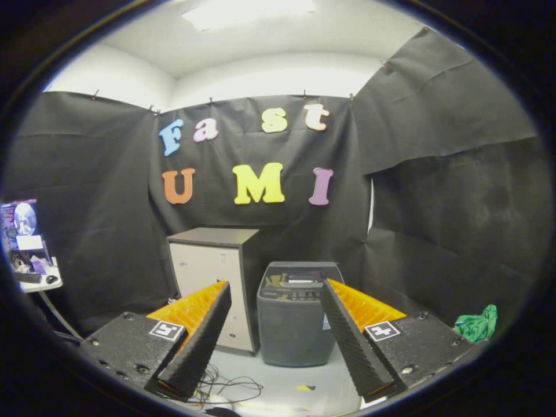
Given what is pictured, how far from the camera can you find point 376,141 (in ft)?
2.675

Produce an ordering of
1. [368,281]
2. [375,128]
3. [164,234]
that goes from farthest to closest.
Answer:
1. [164,234]
2. [368,281]
3. [375,128]

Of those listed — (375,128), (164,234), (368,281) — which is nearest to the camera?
(375,128)

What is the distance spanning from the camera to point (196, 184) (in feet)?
3.937

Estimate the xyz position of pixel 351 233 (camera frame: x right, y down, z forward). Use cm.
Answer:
(46.6, 17.9, 111.7)

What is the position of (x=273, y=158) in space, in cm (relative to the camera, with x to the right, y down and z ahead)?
(-2.8, -36.4, 114.6)

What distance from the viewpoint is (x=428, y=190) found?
0.553 m

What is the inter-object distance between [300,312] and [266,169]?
934mm

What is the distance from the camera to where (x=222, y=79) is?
1.150 metres

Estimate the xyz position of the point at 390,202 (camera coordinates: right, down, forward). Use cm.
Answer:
(58.9, -3.9, 85.0)

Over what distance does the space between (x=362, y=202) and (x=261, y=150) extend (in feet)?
2.426

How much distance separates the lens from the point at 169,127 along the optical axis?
1178mm

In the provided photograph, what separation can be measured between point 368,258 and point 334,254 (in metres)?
0.236

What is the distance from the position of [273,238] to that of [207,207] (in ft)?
1.673

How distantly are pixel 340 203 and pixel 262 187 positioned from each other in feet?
1.658

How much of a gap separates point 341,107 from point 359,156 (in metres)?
0.432

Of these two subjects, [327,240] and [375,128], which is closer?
[375,128]

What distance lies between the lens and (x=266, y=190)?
116.5 centimetres

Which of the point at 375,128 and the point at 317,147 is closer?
the point at 375,128

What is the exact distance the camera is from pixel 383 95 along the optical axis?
0.632m

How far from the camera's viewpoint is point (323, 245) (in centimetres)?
118.3

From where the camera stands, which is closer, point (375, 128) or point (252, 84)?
point (375, 128)

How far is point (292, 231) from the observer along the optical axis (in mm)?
1183
